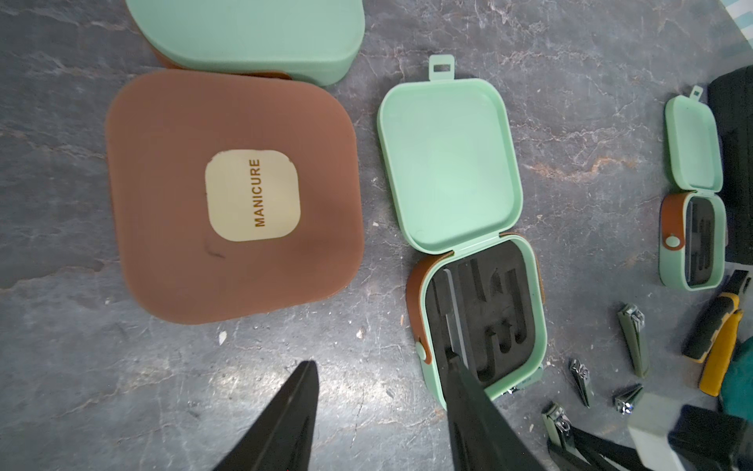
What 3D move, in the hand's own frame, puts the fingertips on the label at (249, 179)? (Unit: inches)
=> In the end effector's own frame, reaching the label at (249, 179) takes a move of 2.4 in left, 2.0 in up and 2.3 in forward.
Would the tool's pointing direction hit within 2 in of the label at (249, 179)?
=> Nope.
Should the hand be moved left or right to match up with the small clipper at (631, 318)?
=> Going by the photo, right.
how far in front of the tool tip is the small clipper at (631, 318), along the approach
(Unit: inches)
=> The small clipper at (631, 318): 5.6 in.
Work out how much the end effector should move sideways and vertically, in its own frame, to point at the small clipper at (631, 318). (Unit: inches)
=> Move the gripper 10.3 in right and 4.5 in down.
